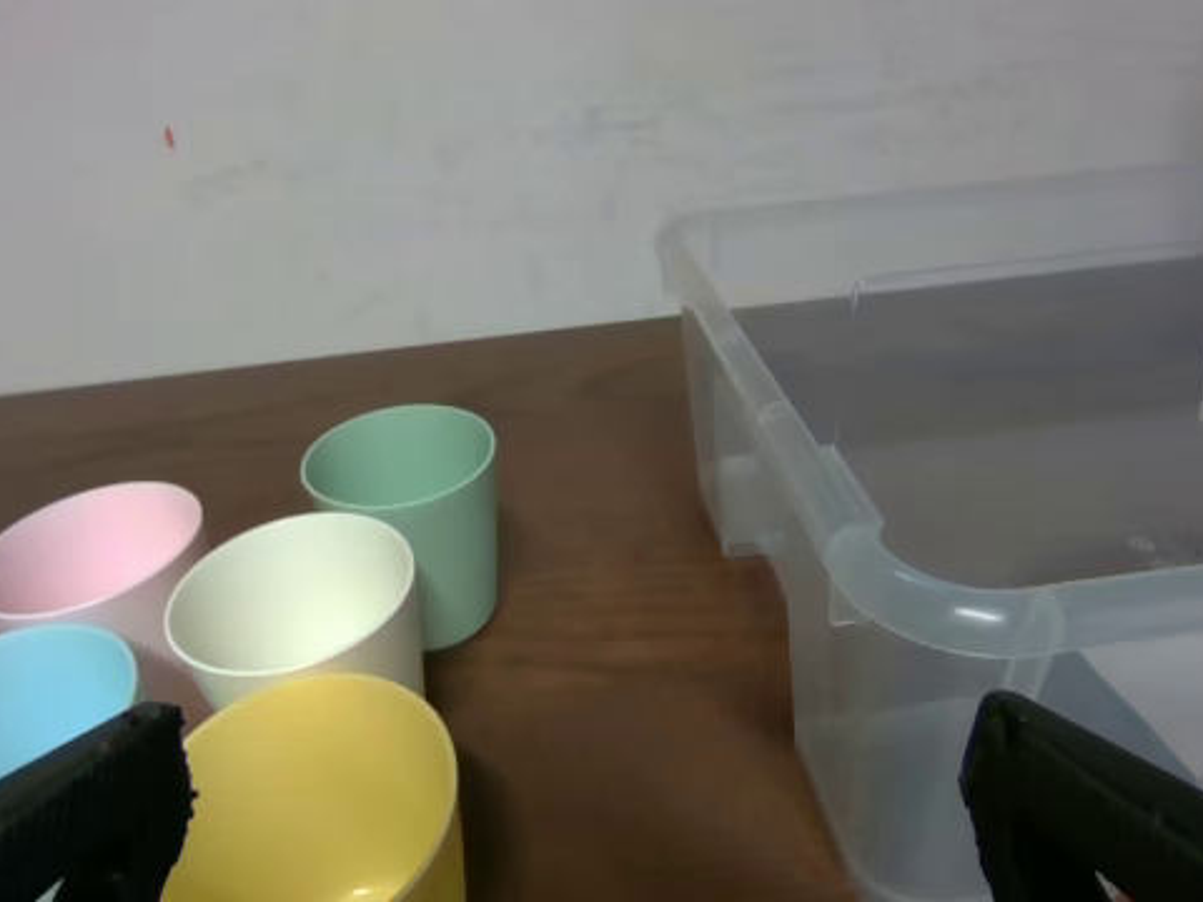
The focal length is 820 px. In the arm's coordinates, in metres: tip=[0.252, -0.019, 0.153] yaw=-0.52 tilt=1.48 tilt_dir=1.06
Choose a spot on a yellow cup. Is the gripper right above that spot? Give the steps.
Yellow cup: at (322, 760)
Where the gripper would land: below the image
Offset right in the image ≈ -0.074 m
Offset up in the image ≈ 0.085 m
Image right, in the arm's axes = (cos(yaw), sin(yaw)) = (cos(-0.52), sin(-0.52)) = (0.868, -0.497)
Image up, in the arm's axes = (-sin(yaw), cos(yaw)) = (0.497, 0.868)
Move = offset right * image right + offset up * image up = -0.074 * (0.868, -0.497) + 0.085 * (0.497, 0.868) = (-0.022, 0.111) m
New position = tip + move = (0.252, -0.019) + (-0.022, 0.111) = (0.230, 0.092) m
Distance to move = sqrt((-0.022)^2 + 0.111^2) = 0.113 m
Lined up (within 0.02 m)? 0.113 >= 0.02, so no
